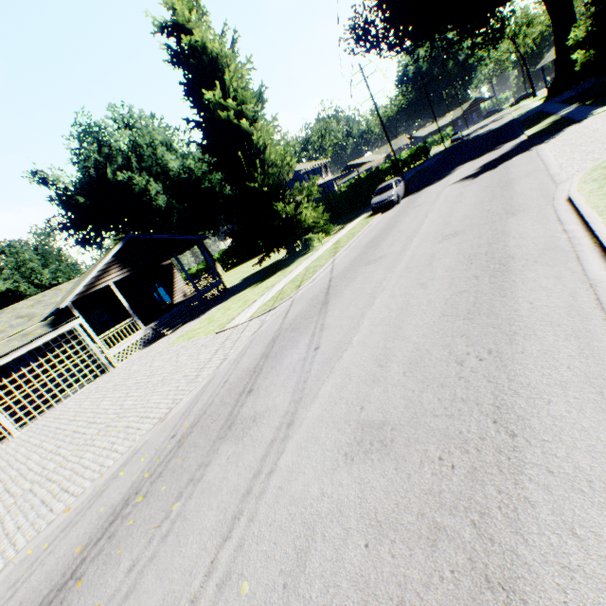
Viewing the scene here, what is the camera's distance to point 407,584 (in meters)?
2.46

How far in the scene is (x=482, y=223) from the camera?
934 centimetres

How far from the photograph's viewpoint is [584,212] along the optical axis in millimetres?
6512

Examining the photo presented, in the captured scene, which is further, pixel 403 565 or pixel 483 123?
pixel 483 123

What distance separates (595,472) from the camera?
2529mm

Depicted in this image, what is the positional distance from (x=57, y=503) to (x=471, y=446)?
8244 millimetres

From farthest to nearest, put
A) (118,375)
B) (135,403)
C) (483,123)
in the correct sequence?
1. (483,123)
2. (118,375)
3. (135,403)

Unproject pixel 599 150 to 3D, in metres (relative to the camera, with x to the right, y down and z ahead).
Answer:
(9.87, -5.08, 10.07)

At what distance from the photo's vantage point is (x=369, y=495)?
3.29 m

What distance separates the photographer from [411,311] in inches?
257

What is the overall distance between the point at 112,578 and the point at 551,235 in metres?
9.75

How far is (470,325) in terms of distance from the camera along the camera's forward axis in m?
5.12

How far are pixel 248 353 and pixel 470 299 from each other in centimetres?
603

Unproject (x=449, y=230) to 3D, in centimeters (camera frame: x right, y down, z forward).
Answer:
(501, -248, 1037)

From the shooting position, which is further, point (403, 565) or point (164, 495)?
point (164, 495)

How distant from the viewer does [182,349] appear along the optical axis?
1391 centimetres

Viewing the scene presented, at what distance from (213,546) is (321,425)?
6.57ft

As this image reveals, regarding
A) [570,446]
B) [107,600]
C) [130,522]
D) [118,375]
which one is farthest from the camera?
[118,375]

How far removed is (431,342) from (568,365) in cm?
190

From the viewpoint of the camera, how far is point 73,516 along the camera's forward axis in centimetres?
575

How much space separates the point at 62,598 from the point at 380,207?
2230cm

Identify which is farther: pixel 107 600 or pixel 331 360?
pixel 331 360

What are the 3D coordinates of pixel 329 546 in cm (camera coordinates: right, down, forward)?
(26, 243, 302)
